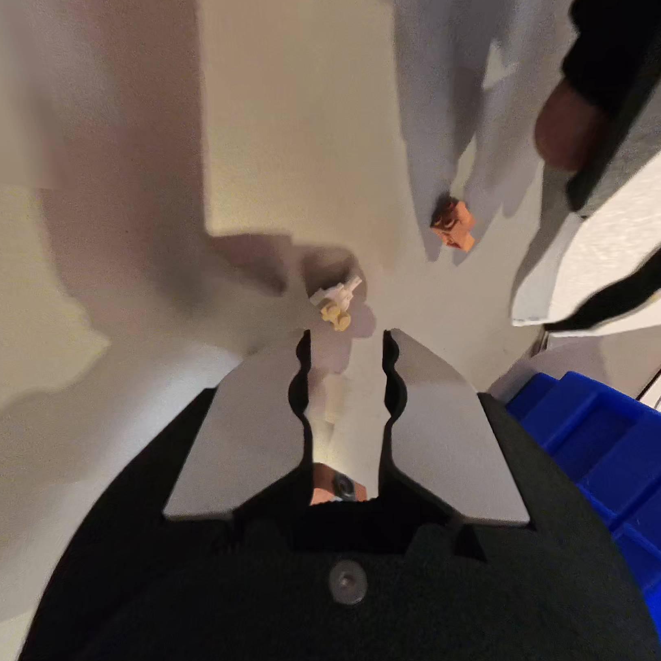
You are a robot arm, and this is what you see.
Along the viewing direction, how far away is point (584, 167) in mm? Return JSON.
Answer: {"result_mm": 82}
what's the real distance point (229, 180) to point (482, 374)
[mm] Return JSON.
Answer: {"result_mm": 202}
Depth to point (534, 346), please. [mm] Return JSON.
Answer: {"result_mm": 242}
From the camera, how far is point (482, 374) in mm? Return JSON.
Answer: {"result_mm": 232}
